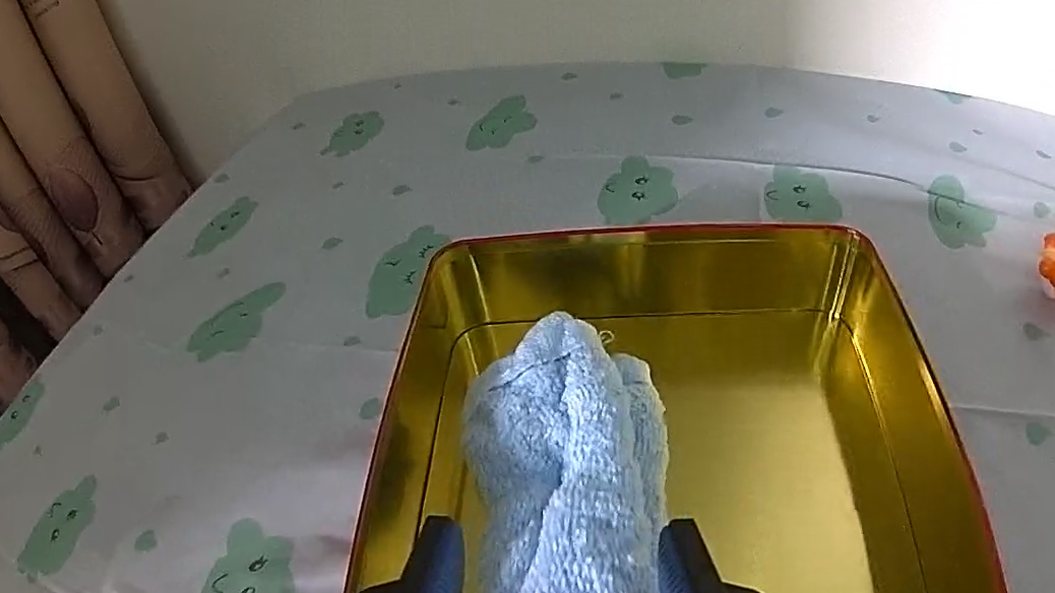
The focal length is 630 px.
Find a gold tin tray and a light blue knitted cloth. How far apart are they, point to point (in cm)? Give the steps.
Gold tin tray: at (906, 478), depth ≈ 19.5 cm
Light blue knitted cloth: at (570, 488), depth ≈ 18.0 cm
Difference in the image plane ≈ 12.0 cm
Depth difference = 19.5 − 18.0 = 1.5 cm
Straight-line distance = √(difference in the image plane² + depth difference²) = √(12.0² + 1.5²) = 12.1 cm
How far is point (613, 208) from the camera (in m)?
0.333
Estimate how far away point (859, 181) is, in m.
0.322
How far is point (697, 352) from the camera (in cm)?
25.6
